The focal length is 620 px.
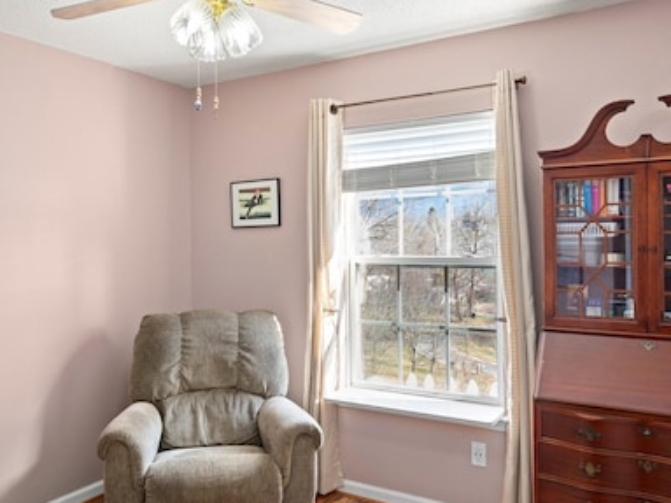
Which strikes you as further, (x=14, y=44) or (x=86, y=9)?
(x=14, y=44)

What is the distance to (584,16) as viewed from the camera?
306 cm

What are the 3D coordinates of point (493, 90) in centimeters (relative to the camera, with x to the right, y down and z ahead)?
(76, -79, 325)

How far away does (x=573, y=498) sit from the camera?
2.55 m

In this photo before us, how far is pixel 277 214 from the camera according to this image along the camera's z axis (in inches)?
148

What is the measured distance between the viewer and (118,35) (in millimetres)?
3076

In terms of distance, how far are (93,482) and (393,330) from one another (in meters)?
1.96

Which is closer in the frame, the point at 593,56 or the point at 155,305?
the point at 593,56

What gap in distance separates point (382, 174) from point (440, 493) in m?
1.74

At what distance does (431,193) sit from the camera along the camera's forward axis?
3510mm

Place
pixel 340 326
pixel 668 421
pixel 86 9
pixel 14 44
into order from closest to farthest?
pixel 86 9
pixel 668 421
pixel 14 44
pixel 340 326

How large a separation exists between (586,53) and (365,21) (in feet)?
3.29

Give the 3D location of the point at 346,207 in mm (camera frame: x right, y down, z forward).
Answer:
(49, -250, 3679)

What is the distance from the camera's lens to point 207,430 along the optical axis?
3.12m

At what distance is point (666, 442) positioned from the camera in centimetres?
242

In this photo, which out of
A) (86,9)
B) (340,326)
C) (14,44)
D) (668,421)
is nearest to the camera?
(86,9)

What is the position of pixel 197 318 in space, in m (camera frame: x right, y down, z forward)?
(-0.77, 0.37, 3.35)

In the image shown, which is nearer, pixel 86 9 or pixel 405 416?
pixel 86 9

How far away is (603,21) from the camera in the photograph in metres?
3.02

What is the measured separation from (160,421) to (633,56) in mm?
2730

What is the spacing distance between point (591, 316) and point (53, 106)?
9.16 feet

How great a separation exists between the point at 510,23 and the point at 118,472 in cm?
277

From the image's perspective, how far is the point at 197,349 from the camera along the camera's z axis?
327cm
